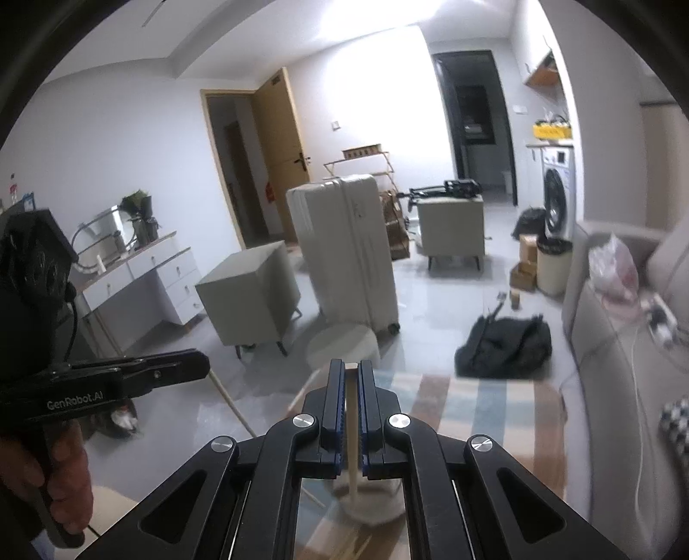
[INFO] pixel (442, 83) z distance from camera: 2.0 metres.
[INFO] pixel (182, 338) z distance from camera: 1.6 metres.
[INFO] pixel (152, 393) z distance from camera: 1.1 metres.
[INFO] pixel (215, 261) z distance from camera: 2.3 metres.
[INFO] pixel (200, 380) z distance from camera: 1.2 metres.
[INFO] pixel (305, 107) z distance from camera: 2.4 metres.
[INFO] Euclidean the pale utensil holder located at (370, 507)–pixel (471, 467): 0.3 metres.
[INFO] point-to-point distance pixel (182, 338)–pixel (305, 107): 2.7 metres.
